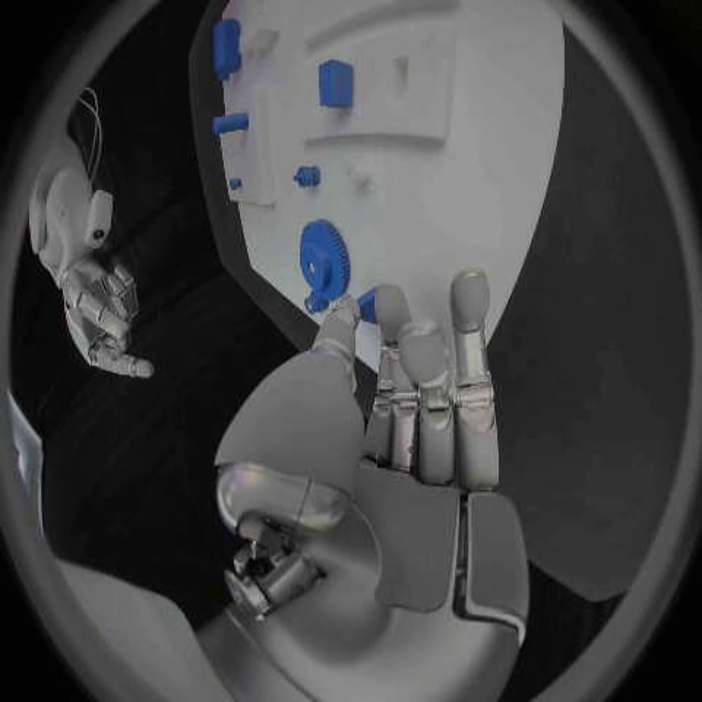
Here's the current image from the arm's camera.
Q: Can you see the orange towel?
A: no
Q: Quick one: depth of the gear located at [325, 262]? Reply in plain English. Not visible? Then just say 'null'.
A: I'd say 6.0 inches.
